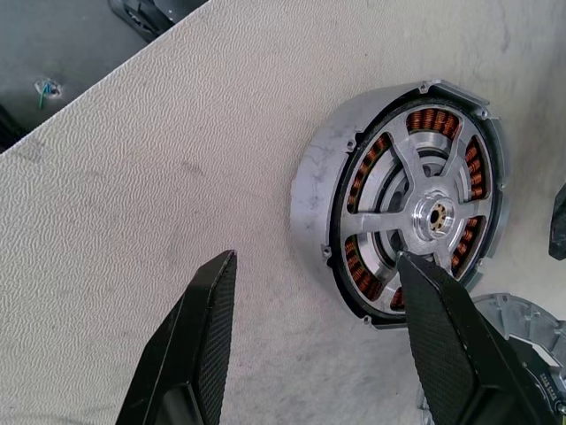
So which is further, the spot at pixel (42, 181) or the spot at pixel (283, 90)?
The spot at pixel (283, 90).
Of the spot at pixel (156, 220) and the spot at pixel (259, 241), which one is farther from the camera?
The spot at pixel (259, 241).
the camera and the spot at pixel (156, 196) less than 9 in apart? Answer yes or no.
Yes.
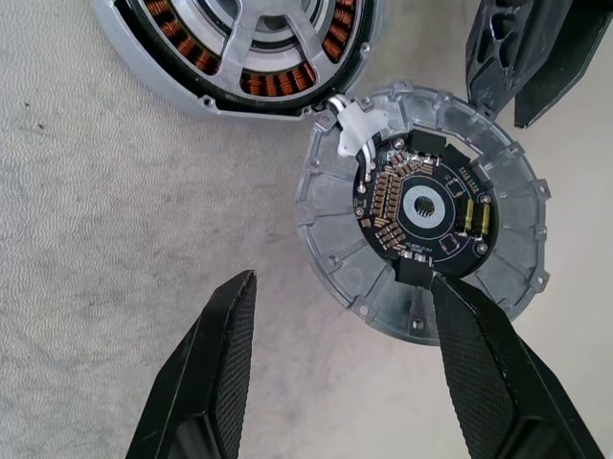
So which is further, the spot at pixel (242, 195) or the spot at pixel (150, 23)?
The spot at pixel (242, 195).
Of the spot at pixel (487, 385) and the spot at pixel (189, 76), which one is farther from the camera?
The spot at pixel (189, 76).
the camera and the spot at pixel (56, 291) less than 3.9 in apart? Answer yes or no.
No.
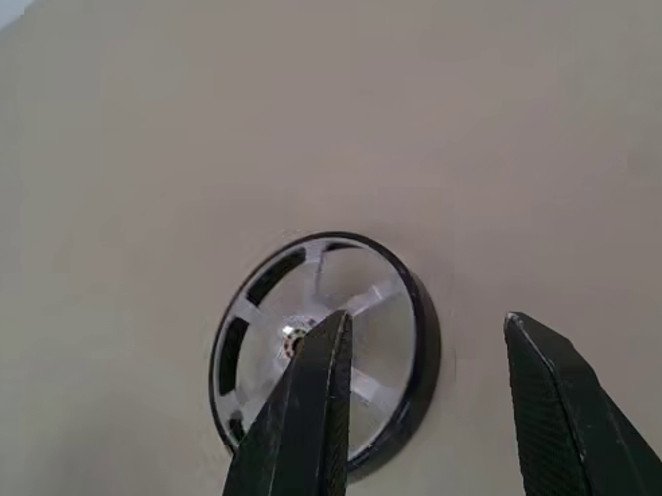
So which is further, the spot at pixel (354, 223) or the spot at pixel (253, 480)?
The spot at pixel (354, 223).
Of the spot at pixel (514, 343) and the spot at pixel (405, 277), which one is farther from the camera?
The spot at pixel (405, 277).
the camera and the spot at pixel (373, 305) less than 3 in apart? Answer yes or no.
No.
